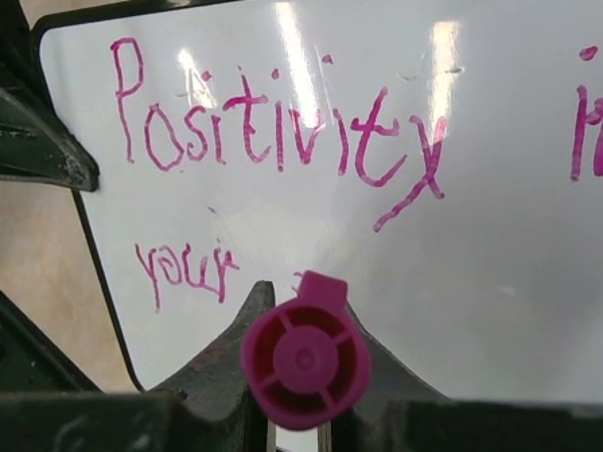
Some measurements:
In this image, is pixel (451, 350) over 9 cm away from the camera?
yes
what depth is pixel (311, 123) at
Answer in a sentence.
Seen from the camera, pixel (311, 123) lies at a depth of 17.4 cm.
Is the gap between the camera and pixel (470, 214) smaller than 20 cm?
yes
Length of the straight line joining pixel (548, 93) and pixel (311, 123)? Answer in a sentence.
Pixel (548, 93) and pixel (311, 123) are 7.3 cm apart.
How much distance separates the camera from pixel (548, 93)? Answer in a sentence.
Pixel (548, 93) has a depth from the camera of 13.2 cm.
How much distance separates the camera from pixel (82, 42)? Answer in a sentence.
In camera coordinates, pixel (82, 42) has a depth of 21.8 cm.
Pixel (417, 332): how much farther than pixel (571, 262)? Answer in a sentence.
The distance from the camera to pixel (417, 332) exceeds that to pixel (571, 262) by 3.8 cm.
